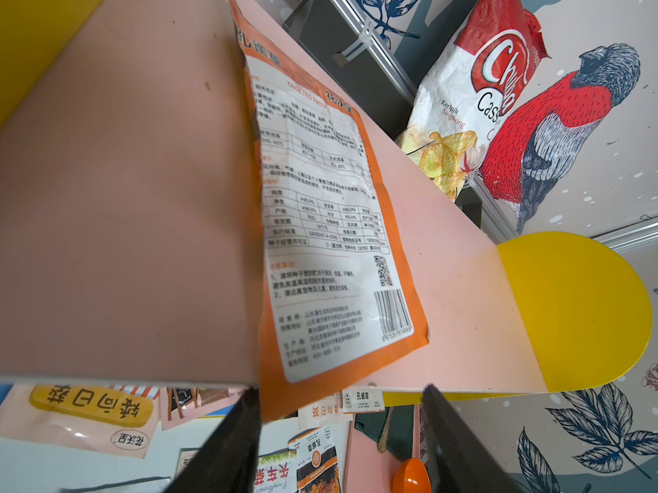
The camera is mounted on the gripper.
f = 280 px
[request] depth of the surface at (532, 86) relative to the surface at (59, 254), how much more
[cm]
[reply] 32.1 centimetres.
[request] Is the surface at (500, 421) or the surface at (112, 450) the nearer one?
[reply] The surface at (112, 450).
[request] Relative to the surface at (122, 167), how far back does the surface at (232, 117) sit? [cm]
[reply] 3.6 centimetres.
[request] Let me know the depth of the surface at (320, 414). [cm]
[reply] 40.1 centimetres.
